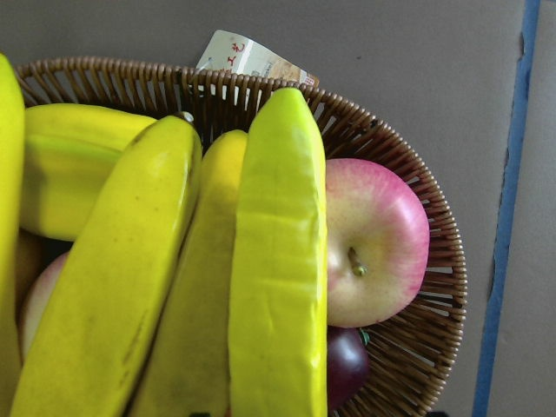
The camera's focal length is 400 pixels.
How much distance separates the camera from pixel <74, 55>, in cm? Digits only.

24.7

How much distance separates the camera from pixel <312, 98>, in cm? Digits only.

21.3

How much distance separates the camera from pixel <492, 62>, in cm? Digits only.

26.1

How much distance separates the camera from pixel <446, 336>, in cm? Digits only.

21.9

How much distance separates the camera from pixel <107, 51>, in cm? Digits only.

24.8

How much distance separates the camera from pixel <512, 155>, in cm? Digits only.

26.3

